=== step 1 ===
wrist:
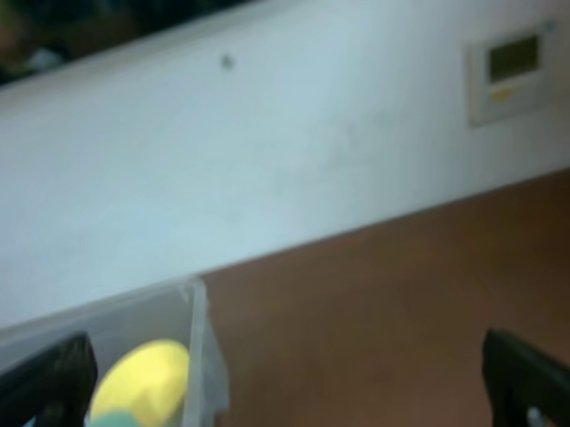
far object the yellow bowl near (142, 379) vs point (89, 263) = Point (89, 263)
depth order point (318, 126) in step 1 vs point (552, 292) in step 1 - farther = Point (318, 126) in step 1
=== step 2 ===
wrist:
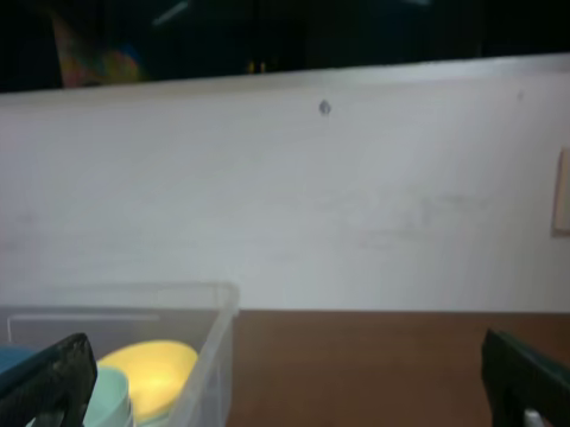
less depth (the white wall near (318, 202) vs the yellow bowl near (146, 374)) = The yellow bowl
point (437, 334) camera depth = 55.8 cm
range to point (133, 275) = 68.0 cm
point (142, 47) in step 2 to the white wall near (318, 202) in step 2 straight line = 38.5 cm
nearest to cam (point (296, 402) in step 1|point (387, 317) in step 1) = Point (296, 402) in step 1
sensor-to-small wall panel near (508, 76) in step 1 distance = 58.9 cm
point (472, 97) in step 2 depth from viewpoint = 55.9 cm
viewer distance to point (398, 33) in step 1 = 54.7 cm
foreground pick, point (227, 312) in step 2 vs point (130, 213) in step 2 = Point (227, 312) in step 2
